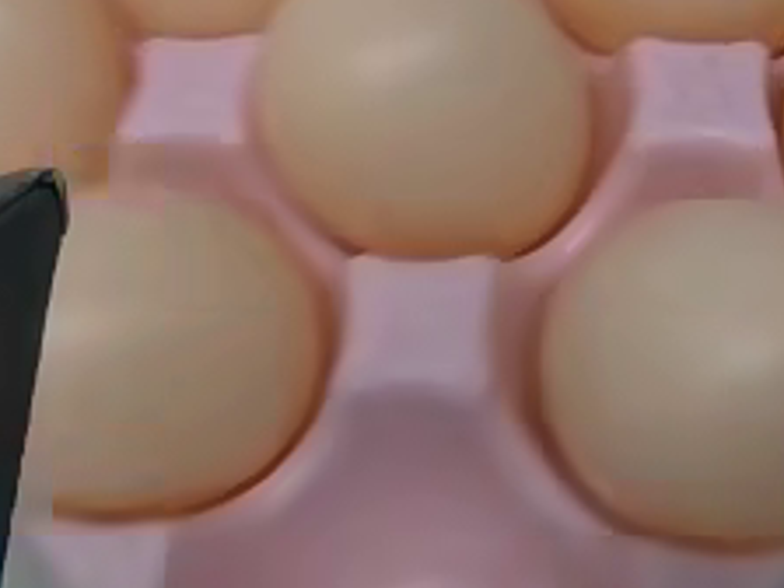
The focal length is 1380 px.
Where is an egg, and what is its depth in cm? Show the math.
Pixel: (425, 92)
Opposite edges: (257, 103), (589, 103)
Apparent size = 589 − 257 = 332 px
Real size ≈ 4.1 cm
Depth = focal length × real size ÷ apparent size = 1380 × 4.1 ÷ 332 = 17.0 cm
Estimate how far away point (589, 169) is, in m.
0.171
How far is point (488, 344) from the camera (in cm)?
15.3
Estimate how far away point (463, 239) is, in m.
0.163
